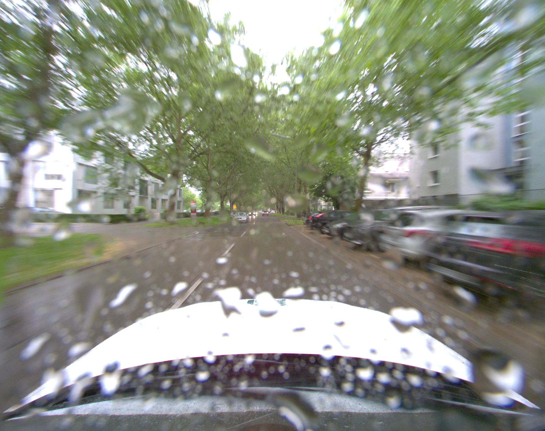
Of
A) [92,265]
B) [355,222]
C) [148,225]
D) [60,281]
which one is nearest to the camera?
[60,281]

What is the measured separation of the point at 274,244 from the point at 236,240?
9.03 ft

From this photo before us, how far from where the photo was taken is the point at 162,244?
11354mm

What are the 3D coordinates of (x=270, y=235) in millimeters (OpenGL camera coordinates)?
(-176, -1183, -14110)

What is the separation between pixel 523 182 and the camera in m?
19.4

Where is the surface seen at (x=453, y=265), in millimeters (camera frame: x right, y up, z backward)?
(2911, -803, -3996)

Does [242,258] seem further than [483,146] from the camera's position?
No

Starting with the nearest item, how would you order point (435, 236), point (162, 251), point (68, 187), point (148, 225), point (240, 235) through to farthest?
1. point (435, 236)
2. point (162, 251)
3. point (240, 235)
4. point (148, 225)
5. point (68, 187)

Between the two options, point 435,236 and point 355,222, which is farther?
point 355,222

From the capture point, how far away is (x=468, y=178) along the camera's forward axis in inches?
813

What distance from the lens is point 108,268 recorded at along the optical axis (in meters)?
6.68

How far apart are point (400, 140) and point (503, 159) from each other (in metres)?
19.7

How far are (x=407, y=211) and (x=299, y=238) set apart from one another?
6777 mm

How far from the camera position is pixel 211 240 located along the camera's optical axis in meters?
12.6

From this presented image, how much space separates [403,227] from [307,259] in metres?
2.74

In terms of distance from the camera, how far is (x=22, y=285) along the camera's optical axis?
5.07 m

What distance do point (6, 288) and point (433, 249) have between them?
28.0 ft

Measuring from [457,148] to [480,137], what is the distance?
184 cm

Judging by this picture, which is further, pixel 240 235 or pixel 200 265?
pixel 240 235

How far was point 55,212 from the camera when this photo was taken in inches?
808

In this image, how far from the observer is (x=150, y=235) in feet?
47.3

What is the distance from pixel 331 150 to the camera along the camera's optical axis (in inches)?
473

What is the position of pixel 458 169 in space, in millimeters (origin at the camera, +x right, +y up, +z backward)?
(15804, 3883, -20927)
